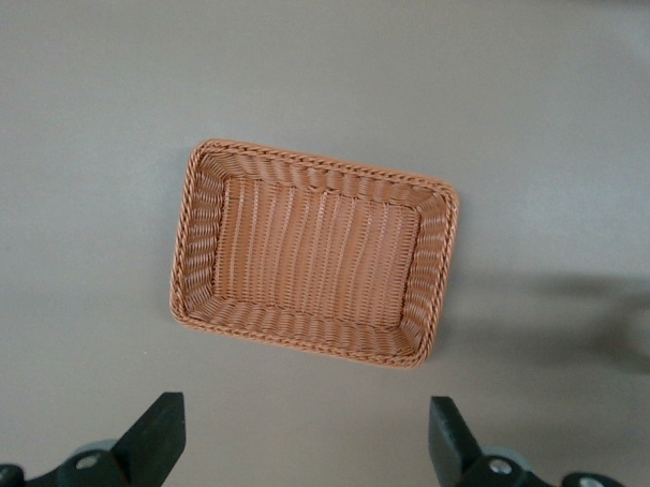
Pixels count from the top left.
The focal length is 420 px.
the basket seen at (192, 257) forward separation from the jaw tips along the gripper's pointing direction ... 39.2 cm
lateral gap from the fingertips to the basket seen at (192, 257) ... 17.8 cm left
